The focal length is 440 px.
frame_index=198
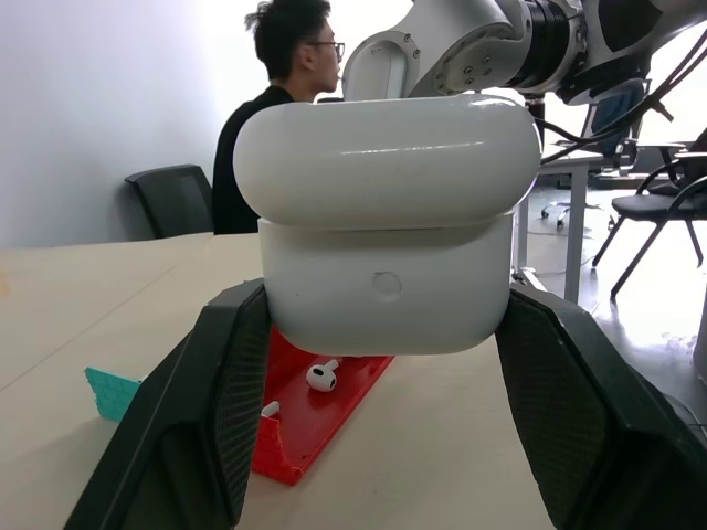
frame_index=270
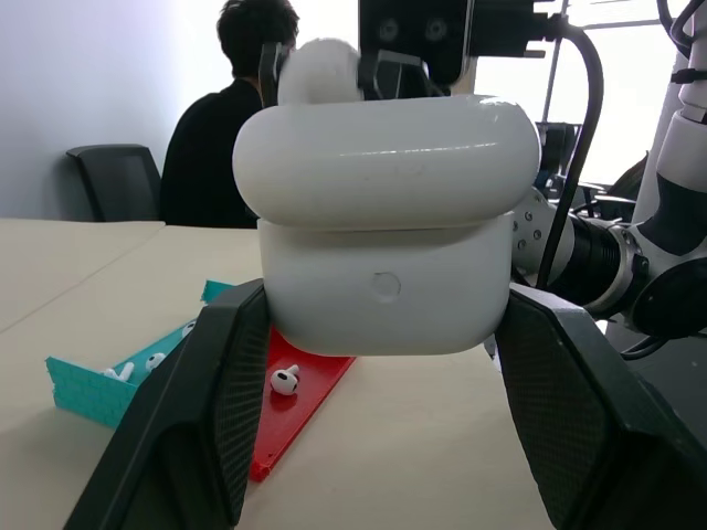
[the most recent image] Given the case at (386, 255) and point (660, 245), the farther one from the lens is point (660, 245).
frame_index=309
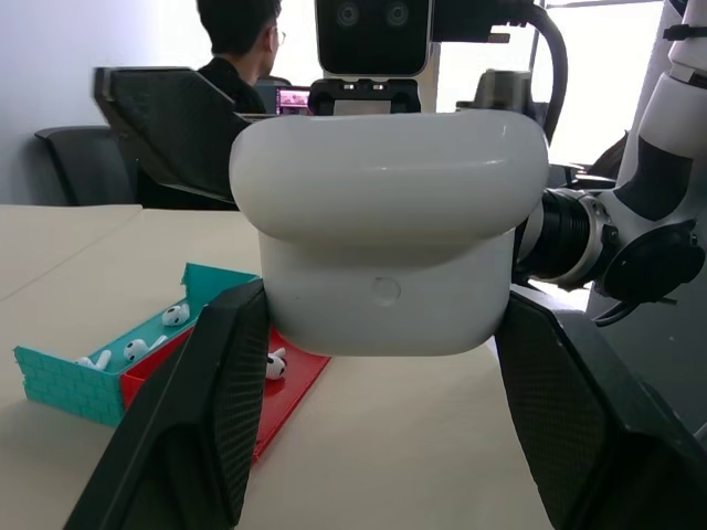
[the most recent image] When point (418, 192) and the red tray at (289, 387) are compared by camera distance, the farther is the red tray at (289, 387).
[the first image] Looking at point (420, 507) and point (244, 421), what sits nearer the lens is point (244, 421).
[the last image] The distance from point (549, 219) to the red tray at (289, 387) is 0.191 metres.
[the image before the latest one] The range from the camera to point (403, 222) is 0.076 metres.
